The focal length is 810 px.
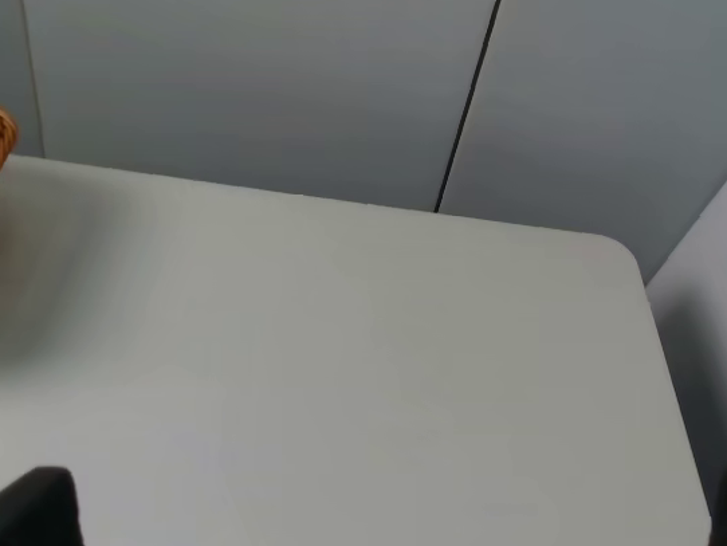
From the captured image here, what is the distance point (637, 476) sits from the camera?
526mm

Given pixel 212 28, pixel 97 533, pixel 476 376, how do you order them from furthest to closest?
pixel 212 28 > pixel 476 376 > pixel 97 533

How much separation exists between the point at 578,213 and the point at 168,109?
0.396 metres

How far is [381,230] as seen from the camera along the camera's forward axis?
0.650 m

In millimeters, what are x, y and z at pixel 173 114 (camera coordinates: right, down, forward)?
(-173, -144, 743)

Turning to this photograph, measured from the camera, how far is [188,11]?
666 millimetres

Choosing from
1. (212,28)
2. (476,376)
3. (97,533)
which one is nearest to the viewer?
(97,533)

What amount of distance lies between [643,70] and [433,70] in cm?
16.8

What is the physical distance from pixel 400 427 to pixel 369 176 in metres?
0.311

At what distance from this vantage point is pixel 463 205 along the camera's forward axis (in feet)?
2.565

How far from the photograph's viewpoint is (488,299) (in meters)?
0.616

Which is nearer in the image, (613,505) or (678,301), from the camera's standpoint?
(613,505)

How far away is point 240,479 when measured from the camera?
1.566ft

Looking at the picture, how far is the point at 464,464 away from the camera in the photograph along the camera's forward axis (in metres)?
0.510

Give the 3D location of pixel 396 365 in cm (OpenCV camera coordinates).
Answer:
(2.3, 6.4, 55.6)

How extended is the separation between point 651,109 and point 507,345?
0.837 feet

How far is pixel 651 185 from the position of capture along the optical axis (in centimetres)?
74.6

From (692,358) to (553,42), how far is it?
30.8 centimetres

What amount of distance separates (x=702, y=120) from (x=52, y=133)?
588 mm

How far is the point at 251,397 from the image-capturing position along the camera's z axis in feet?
1.700

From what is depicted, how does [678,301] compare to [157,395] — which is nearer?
[157,395]

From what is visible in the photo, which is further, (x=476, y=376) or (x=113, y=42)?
(x=113, y=42)

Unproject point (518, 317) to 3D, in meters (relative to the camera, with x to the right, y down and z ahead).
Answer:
(0.117, 0.033, 0.609)
